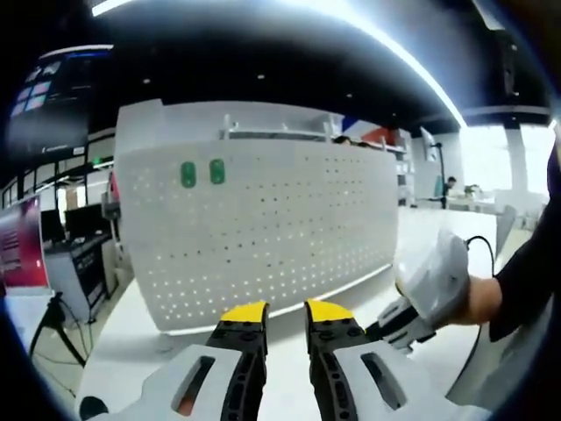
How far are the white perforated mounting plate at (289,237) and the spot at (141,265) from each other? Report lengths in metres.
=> ~0.298 metres
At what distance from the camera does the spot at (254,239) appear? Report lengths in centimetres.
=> ~34.3 centimetres
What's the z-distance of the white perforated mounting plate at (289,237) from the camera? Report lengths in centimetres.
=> ~37.2 centimetres
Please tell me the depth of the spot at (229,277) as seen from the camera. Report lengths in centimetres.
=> ~32.9 centimetres
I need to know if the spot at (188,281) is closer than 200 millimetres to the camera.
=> no
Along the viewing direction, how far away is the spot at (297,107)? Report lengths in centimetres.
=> ~296.2 centimetres
